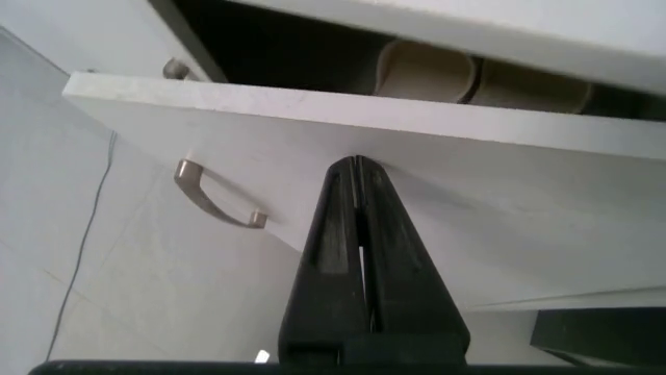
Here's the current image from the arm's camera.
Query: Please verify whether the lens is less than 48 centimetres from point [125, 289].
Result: no
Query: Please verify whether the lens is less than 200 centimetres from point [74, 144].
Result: yes
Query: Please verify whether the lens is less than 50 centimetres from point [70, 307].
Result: no
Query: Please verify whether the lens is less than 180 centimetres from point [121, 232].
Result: yes
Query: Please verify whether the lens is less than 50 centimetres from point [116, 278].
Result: no
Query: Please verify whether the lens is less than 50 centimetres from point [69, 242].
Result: no
